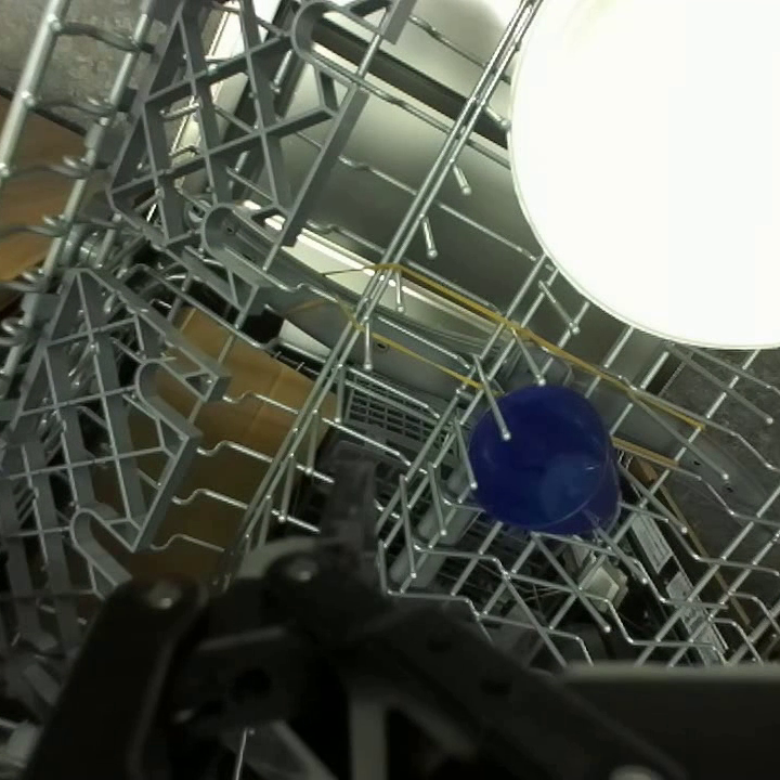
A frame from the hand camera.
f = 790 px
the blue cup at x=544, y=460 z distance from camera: 16.2 inches
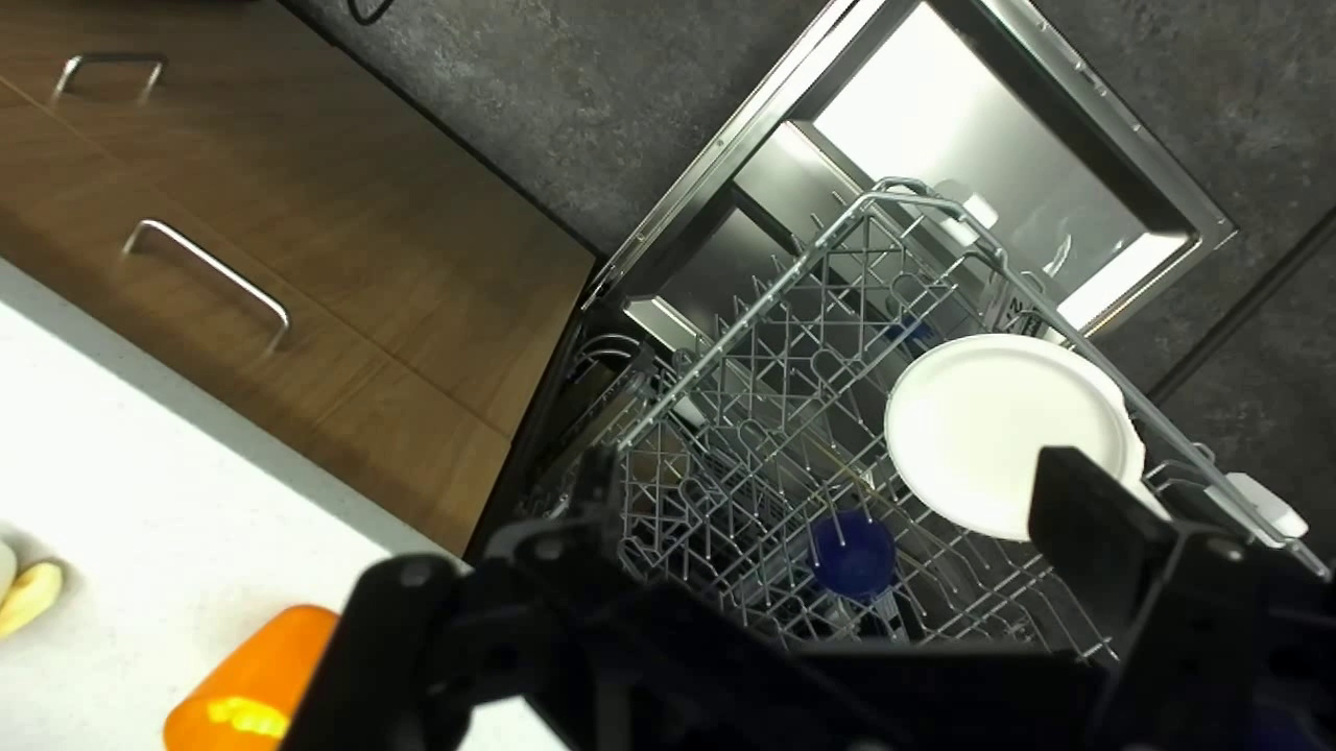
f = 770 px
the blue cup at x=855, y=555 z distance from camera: 27.4 inches
